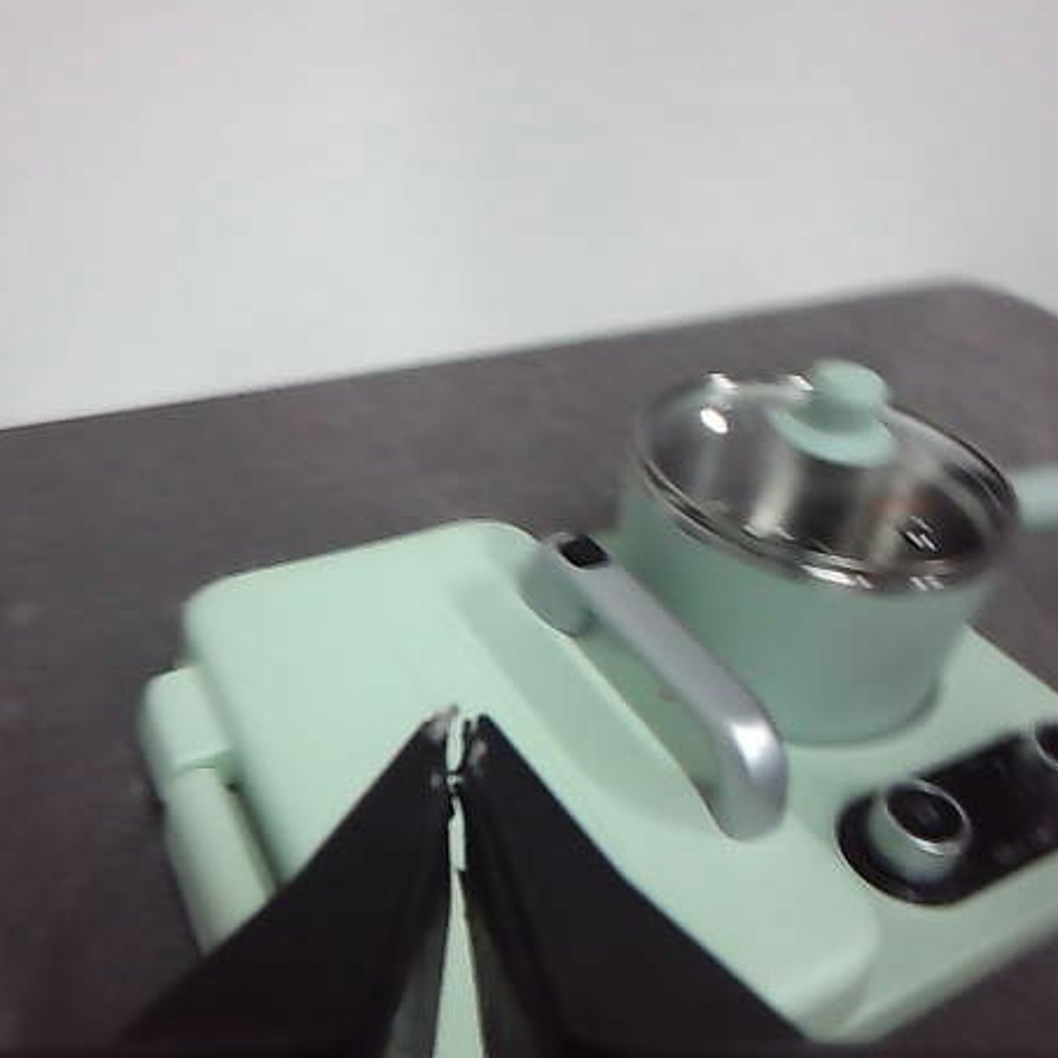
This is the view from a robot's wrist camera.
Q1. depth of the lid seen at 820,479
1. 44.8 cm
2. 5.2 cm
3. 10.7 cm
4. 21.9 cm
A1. 1.

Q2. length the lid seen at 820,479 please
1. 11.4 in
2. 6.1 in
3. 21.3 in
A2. 2.

